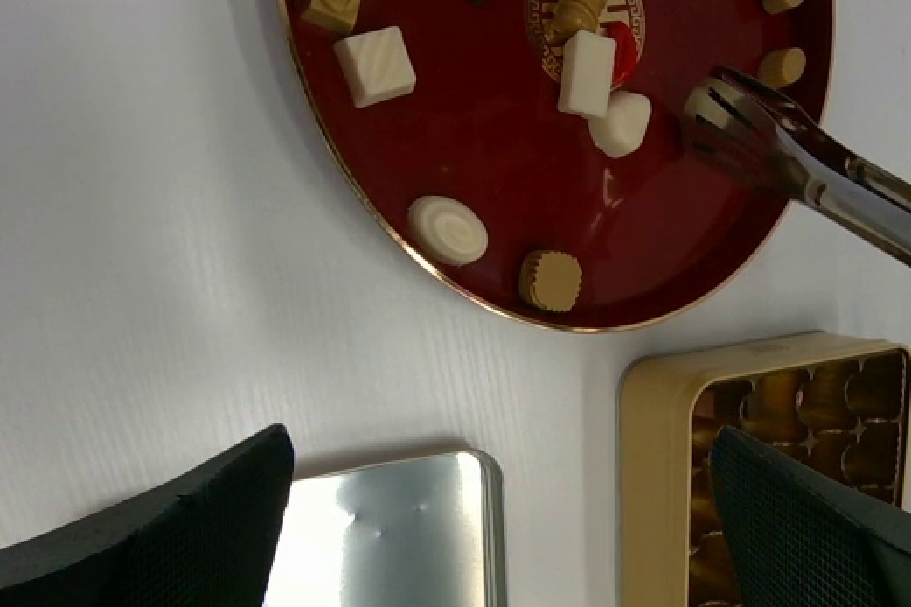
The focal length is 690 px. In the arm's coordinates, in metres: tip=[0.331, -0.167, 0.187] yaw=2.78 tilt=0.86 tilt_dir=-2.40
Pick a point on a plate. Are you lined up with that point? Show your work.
Plate: at (660, 230)
Spot straight below the gripper: (321, 354)
Offset right in the picture: about 0.182 m
Offset up in the picture: about 0.057 m
Picture right, in the arm's axes = (cos(yaw), sin(yaw)) = (cos(2.78), sin(2.78)) = (-0.935, 0.354)
Picture up, in the arm's axes = (-sin(yaw), cos(yaw)) = (-0.354, -0.935)
Move = offset right * picture right + offset up * picture up = 0.182 * (-0.935, 0.354) + 0.057 * (-0.354, -0.935) = (-0.190, 0.011) m
Goal = tip + move = (0.331, -0.167) + (-0.190, 0.011) = (0.141, -0.156) m
Distance to move = sqrt((-0.190)^2 + 0.011^2) = 0.190 m
Lined up (within 0.02 m)? 0.190 >= 0.02, so no
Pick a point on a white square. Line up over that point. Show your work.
White square: at (376, 63)
Spot straight below the gripper: (321, 354)
Offset right in the picture: about 0.021 m
Offset up in the picture: about 0.119 m
Picture right, in the arm's axes = (cos(yaw), sin(yaw)) = (cos(2.78), sin(2.78)) = (-0.935, 0.354)
Picture up, in the arm's axes = (-sin(yaw), cos(yaw)) = (-0.354, -0.935)
Move = offset right * picture right + offset up * picture up = 0.021 * (-0.935, 0.354) + 0.119 * (-0.354, -0.935) = (-0.062, -0.104) m
Goal = tip + move = (0.331, -0.167) + (-0.062, -0.104) = (0.269, -0.271) m
Distance to move = sqrt((-0.062)^2 + (-0.104)^2) = 0.121 m
Already lined up (within 0.02 m)? 0.121 >= 0.02, so no
